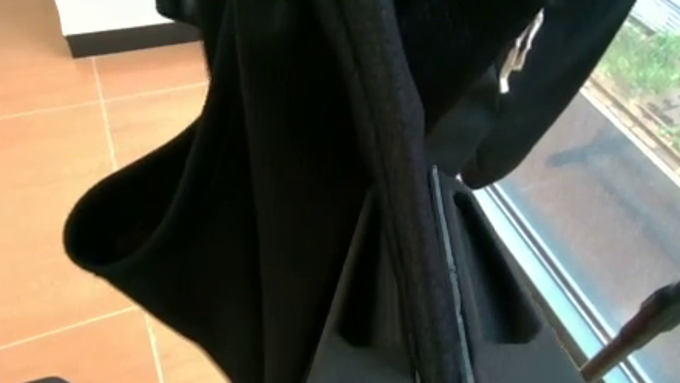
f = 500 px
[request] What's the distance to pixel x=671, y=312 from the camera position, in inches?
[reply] roughly 16.8in
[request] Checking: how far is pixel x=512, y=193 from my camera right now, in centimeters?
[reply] roughly 150.6cm
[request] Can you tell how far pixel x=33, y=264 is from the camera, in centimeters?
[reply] roughly 128.9cm
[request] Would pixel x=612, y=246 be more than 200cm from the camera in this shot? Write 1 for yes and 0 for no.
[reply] 0
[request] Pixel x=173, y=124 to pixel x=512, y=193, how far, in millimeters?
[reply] roughly 1099mm
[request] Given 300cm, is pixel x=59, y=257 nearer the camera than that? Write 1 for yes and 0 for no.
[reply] 1
